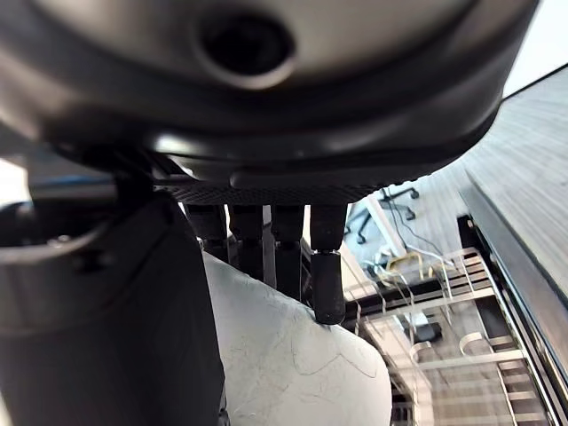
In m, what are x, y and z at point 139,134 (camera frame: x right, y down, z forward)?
(-0.027, -0.017, 0.050)

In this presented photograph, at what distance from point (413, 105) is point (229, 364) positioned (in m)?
0.094

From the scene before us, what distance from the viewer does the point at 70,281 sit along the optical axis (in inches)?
1.74

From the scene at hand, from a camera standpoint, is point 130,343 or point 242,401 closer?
point 130,343

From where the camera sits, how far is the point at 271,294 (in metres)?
0.119

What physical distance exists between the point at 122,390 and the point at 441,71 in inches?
3.22

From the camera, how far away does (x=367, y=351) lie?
14.4 centimetres

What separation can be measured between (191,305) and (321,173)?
0.044 m

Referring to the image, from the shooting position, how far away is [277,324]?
0.367 feet

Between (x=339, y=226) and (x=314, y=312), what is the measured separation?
0.146 ft

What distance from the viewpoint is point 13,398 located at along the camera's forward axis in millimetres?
45

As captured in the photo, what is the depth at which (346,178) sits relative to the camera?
0.221ft

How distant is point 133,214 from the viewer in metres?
0.052

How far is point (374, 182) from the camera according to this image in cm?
6.9

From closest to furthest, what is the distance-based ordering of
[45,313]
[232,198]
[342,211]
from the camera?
[45,313]
[232,198]
[342,211]

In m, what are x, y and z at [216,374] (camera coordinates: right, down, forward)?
(-0.018, 0.042, 0.073)

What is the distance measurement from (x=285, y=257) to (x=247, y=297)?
4.9cm

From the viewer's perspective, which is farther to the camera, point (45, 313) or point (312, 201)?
point (312, 201)

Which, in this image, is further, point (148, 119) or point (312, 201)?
point (312, 201)

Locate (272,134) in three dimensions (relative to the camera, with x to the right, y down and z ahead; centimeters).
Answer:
(-0.2, -1.7, 5.3)

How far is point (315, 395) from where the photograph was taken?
0.109 metres

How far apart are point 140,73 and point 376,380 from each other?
0.155 m

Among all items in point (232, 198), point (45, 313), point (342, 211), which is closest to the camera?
point (45, 313)
